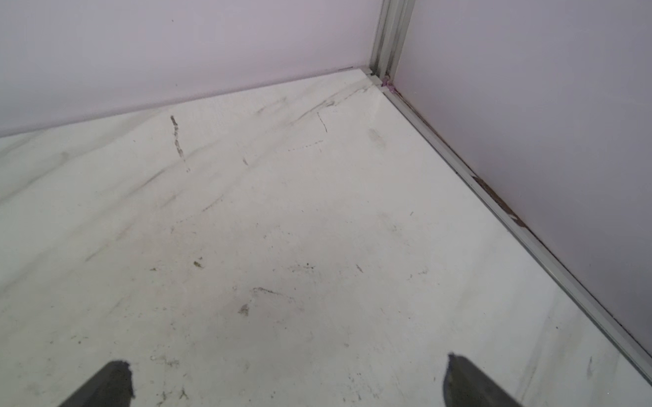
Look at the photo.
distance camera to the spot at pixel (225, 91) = 0.454 m
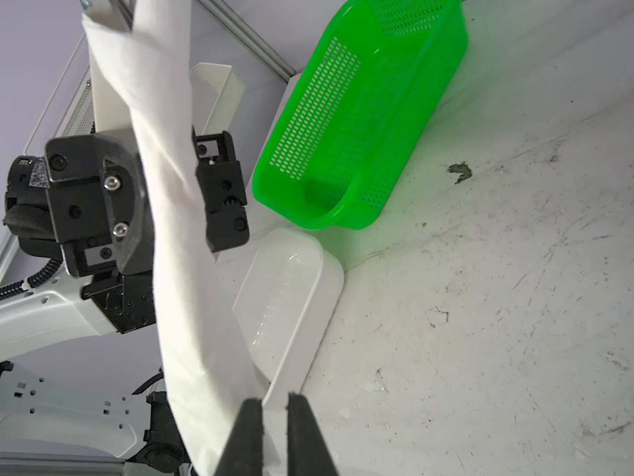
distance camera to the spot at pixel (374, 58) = 0.618 m
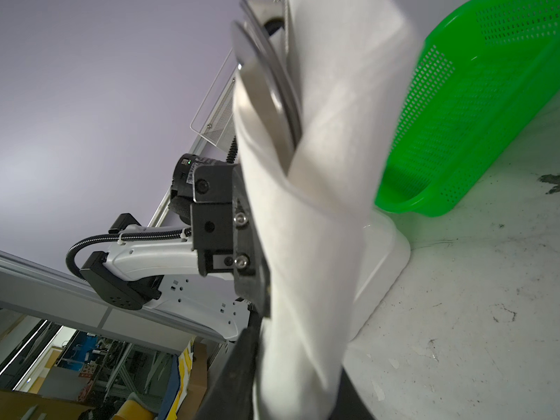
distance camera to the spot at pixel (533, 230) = 0.294 m
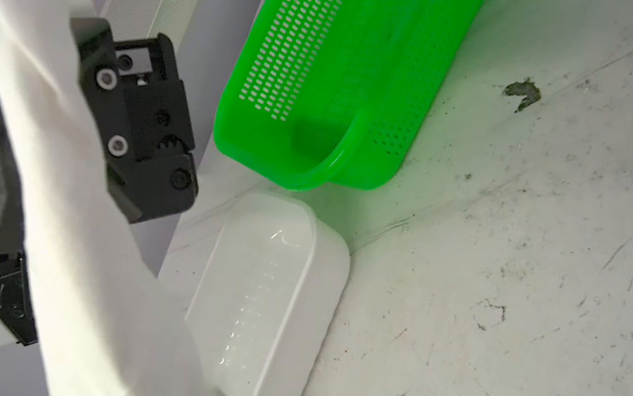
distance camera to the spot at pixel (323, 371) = 0.440 m
